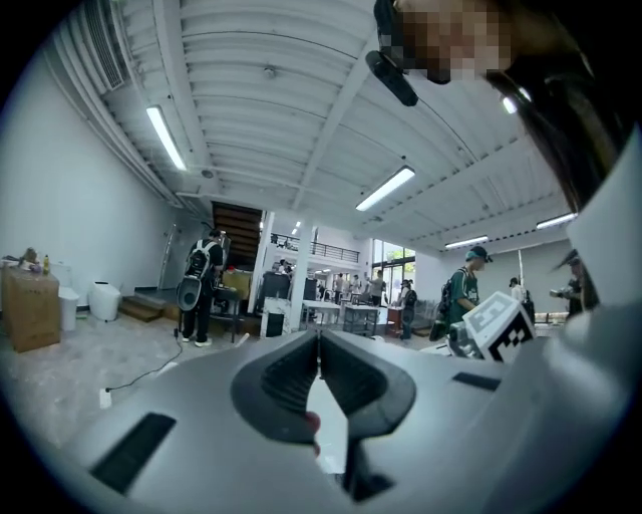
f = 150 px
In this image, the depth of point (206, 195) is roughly 8ft.
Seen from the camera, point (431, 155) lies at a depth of 5ft.
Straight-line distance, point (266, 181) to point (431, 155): 9ft.
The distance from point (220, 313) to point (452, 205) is 16ft.
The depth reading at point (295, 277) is 10ft.
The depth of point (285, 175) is 8ft.
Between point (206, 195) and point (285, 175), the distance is 6ft.
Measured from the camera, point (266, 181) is 8ft away.
